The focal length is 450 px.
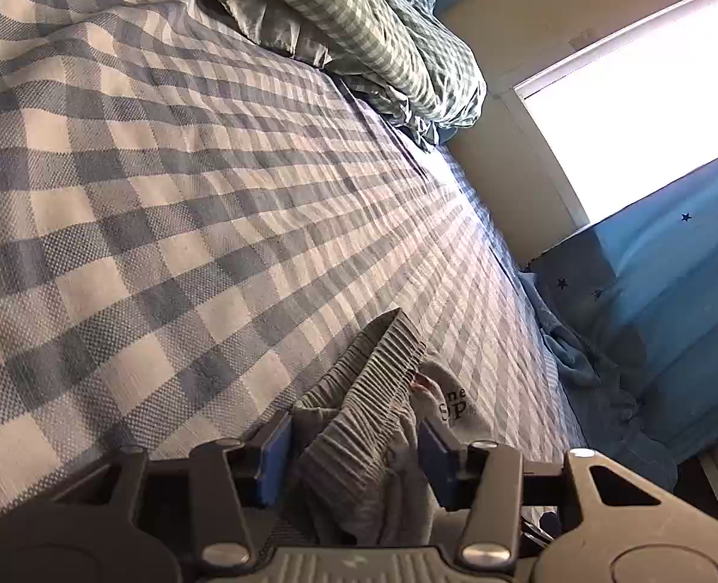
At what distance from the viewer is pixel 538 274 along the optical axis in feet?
4.255

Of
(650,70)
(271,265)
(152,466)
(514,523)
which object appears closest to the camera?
(514,523)

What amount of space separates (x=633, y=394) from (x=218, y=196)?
5.146 feet

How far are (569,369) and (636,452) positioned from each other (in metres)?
0.464

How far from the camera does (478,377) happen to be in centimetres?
41.2

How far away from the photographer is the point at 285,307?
0.665 feet

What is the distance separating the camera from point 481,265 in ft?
2.485

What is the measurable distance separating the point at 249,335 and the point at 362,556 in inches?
4.85

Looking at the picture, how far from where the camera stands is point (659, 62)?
106.8 centimetres

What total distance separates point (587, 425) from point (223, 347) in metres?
1.168

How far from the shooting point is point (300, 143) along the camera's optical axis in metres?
0.327

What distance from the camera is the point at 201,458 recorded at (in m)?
0.086

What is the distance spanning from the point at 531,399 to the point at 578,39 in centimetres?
114.8

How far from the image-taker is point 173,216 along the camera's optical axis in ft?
0.546

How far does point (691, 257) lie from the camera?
1135 mm

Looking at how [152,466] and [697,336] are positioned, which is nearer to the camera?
[152,466]

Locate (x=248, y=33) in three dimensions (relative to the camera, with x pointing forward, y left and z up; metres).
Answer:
(0.357, 0.102, 0.244)

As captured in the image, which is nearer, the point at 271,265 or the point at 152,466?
the point at 152,466

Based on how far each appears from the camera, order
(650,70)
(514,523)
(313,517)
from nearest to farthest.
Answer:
(514,523)
(313,517)
(650,70)

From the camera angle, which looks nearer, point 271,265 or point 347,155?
point 271,265

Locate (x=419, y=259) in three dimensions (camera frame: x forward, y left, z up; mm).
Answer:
(441, -60, 32)

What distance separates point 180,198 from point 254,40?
0.280m

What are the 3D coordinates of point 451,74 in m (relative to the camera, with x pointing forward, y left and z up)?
(0.718, -0.165, 0.392)
